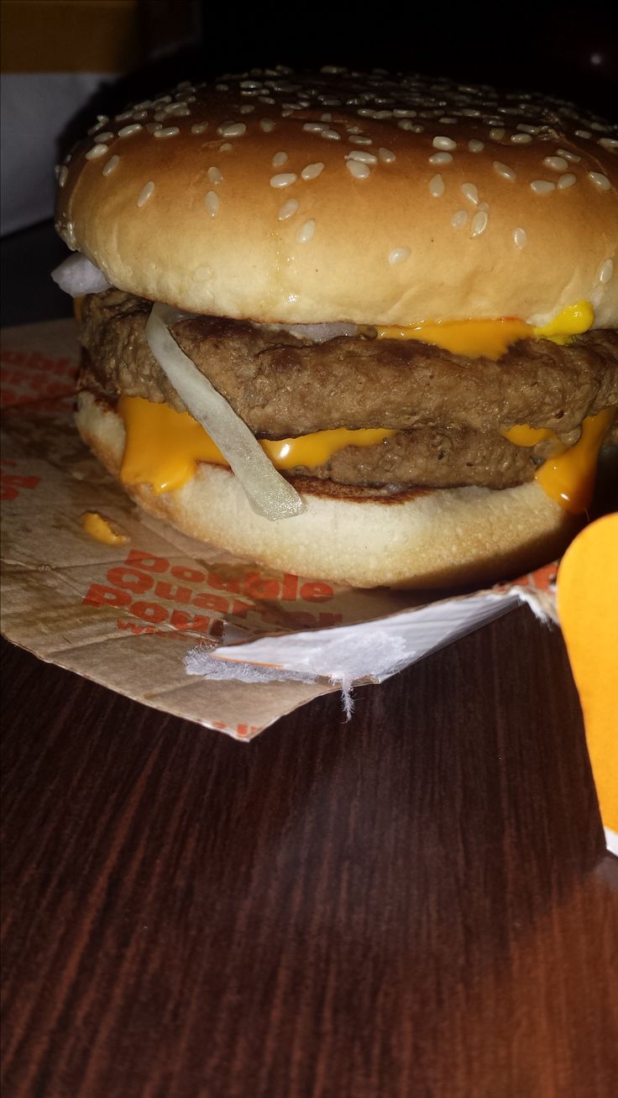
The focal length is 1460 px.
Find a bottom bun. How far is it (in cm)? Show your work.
Pixel: (357, 523)
Opposite edges: (85, 439), (559, 553)
Size in pixels = √((559 − 85)² + (553 − 439)²) = 488 px
Physical size ≈ 9.3 cm
Distance from the camera = focal length × physical size ÷ size in pixels = 1460 × 9.3 ÷ 488 = 27.8 cm
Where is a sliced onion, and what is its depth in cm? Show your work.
Pixel: (221, 421)
Opposite edges: (150, 312), (286, 516)
Size in pixels = √((286 − 150)² + (516 − 312)²) = 245 px
Physical size ≈ 4.5 cm
Distance from the camera = focal length × physical size ÷ size in pixels = 1460 × 4.5 ÷ 245 = 26.8 cm
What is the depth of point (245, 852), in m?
0.240
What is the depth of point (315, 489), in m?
0.274
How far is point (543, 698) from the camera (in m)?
0.275
